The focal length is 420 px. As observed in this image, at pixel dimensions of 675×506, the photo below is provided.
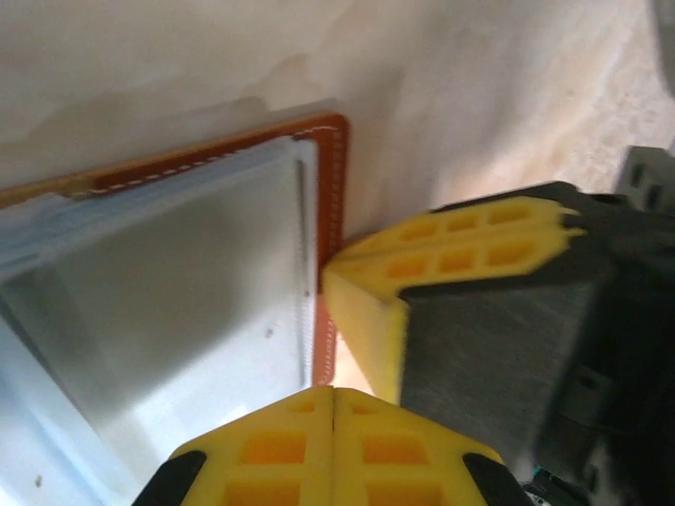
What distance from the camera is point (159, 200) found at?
0.248 ft

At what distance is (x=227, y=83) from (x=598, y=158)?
0.263 meters

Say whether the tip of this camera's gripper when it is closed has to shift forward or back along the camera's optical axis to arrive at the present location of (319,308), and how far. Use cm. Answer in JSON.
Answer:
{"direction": "forward", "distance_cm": 3.5}

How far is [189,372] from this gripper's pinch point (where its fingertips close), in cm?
3.5

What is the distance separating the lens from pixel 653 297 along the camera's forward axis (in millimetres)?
72

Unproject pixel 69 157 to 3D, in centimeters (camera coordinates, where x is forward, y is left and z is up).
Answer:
(6.7, 4.3, 1.6)

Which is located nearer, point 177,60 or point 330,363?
point 177,60

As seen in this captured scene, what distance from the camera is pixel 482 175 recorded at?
16.6cm

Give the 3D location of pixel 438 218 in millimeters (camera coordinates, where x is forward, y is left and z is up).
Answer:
(118, -30, 11)

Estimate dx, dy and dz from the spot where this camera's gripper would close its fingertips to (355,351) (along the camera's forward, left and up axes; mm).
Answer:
(18, -6, 9)

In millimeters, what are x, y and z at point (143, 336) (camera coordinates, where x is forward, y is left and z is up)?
(85, 38, -17)

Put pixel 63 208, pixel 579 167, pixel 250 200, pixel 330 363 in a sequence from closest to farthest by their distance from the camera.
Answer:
pixel 63 208, pixel 250 200, pixel 330 363, pixel 579 167

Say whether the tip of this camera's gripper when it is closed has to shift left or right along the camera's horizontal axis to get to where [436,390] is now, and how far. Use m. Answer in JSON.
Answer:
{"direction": "right", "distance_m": 0.023}

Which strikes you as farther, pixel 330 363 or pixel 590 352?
pixel 330 363

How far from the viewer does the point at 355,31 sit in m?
0.091

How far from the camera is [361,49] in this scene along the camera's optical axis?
3.73 inches

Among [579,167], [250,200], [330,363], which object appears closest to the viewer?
[250,200]

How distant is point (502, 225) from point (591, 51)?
0.423 feet

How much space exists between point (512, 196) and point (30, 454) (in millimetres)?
125

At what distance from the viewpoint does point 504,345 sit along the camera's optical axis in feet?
0.267

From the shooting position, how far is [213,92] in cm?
7.7

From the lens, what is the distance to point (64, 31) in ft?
0.192

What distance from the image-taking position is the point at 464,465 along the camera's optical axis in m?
0.060

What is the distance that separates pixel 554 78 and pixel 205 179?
15.2cm

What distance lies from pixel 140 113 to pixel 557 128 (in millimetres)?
188

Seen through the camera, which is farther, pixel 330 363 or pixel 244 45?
pixel 330 363

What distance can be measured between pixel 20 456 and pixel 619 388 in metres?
0.118
